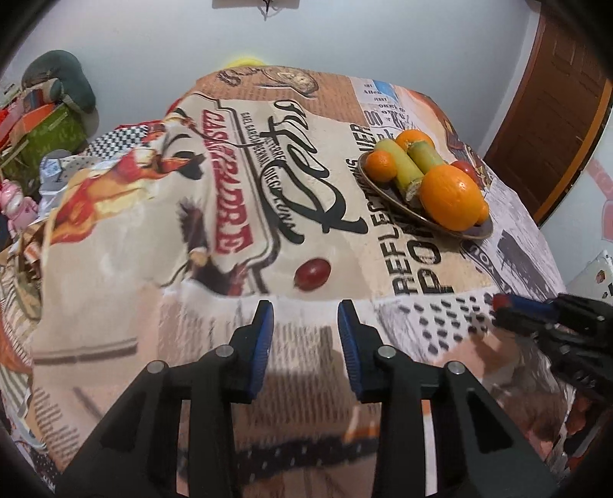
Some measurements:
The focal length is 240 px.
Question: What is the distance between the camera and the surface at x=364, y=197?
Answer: The camera is 24 cm from the surface at x=364, y=197.

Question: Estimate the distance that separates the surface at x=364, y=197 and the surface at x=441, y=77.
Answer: My estimate is 162 cm.

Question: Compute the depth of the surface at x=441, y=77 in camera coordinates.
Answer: The depth is 109 cm.

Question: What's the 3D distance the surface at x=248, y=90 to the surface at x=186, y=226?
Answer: Close to 30 cm.

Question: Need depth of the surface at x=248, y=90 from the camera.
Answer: Its depth is about 34 cm.

